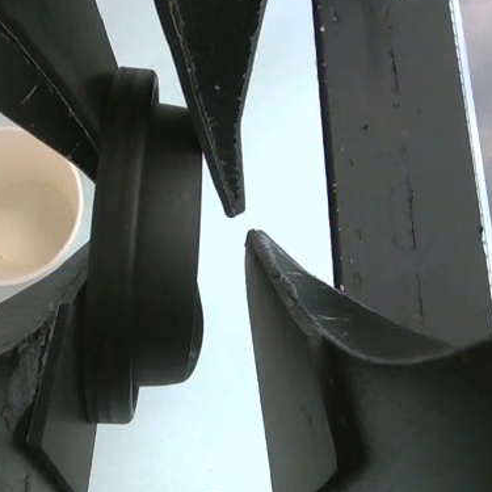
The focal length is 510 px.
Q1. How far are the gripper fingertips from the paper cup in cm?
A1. 25

